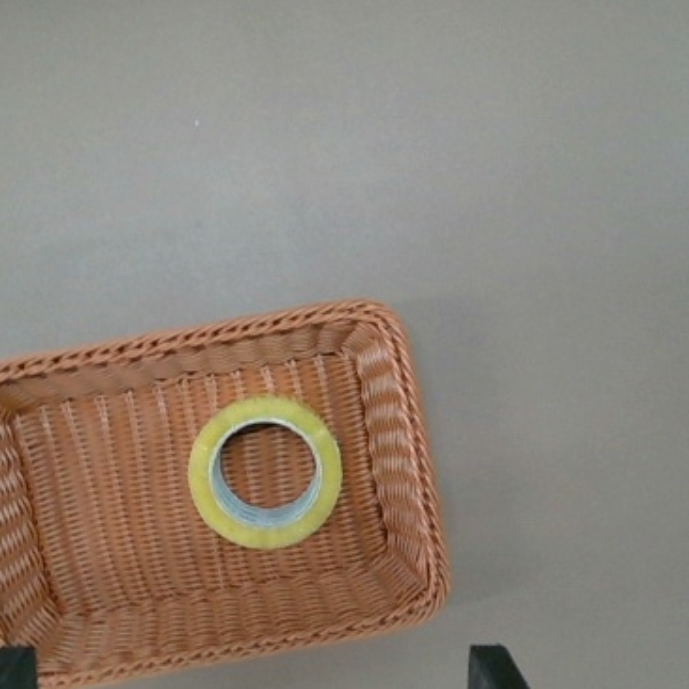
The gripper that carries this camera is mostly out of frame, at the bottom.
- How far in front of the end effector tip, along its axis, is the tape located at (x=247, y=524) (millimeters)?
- roughly 364 millimeters
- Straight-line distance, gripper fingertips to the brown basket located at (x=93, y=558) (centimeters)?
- roughly 44.9 centimeters
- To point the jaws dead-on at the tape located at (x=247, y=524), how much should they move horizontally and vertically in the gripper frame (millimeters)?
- left by 30 millimeters / down by 70 millimeters
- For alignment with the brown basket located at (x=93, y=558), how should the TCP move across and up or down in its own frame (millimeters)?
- left by 156 millimeters / down by 110 millimeters
